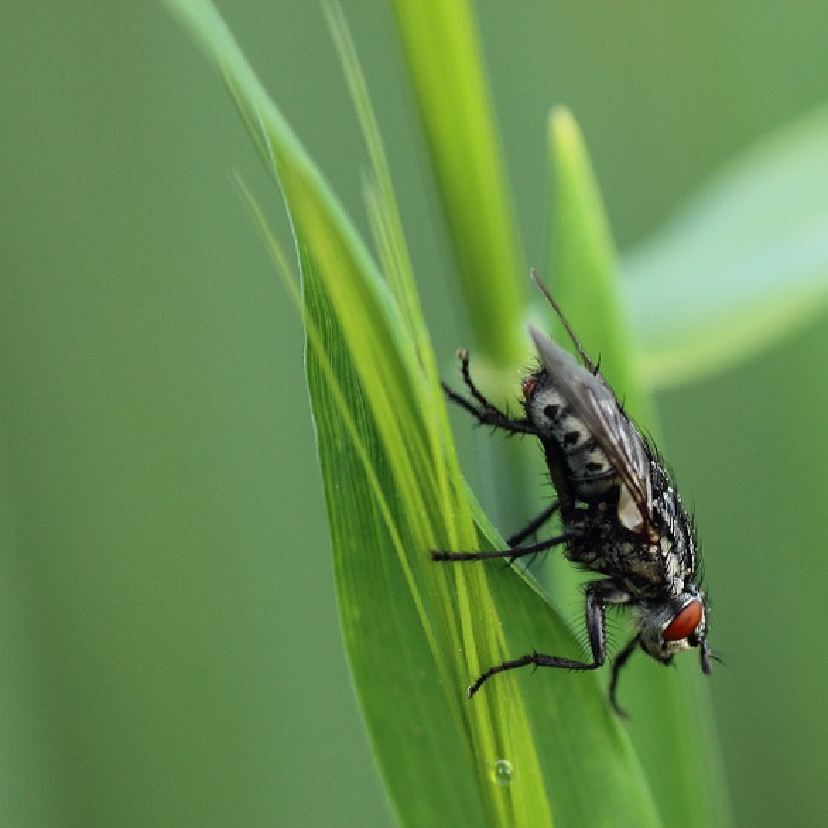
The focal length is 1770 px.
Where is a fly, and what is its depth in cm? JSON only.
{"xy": [598, 510], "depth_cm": 5.3}
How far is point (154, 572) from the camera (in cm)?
7.1
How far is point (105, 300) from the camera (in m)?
0.072
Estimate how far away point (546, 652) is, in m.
0.038
